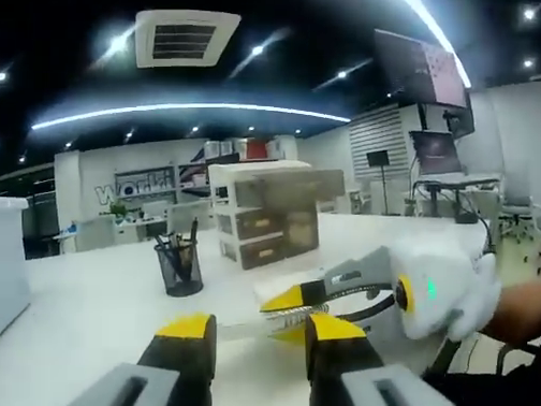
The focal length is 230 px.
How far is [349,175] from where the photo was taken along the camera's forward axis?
5.522m

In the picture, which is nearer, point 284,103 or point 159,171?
point 284,103

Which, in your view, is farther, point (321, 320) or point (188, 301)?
point (188, 301)

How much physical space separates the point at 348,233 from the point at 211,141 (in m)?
5.088

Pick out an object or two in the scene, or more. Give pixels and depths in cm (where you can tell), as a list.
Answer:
- stand (434, 192): 88.7 cm
- white desk (96, 310): 29.1 cm
- black mesh pen cup (178, 263)

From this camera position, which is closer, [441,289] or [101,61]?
[441,289]

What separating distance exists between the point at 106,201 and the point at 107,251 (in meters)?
4.510

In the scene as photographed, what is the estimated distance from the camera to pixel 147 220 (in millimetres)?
2678

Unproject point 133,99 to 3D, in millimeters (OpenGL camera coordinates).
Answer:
(-2211, 1713, -2917)

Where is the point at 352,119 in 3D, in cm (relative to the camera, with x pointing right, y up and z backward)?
(213.7, 215.0, -531.0)

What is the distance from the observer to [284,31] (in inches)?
84.99

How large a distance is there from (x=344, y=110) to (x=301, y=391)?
18.638ft

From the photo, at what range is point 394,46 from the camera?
71.5 cm

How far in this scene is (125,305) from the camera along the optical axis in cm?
32.8

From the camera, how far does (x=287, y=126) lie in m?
5.746

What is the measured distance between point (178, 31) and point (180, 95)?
75.14 inches

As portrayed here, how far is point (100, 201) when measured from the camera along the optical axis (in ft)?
13.407

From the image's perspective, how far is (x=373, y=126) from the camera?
494.1 cm
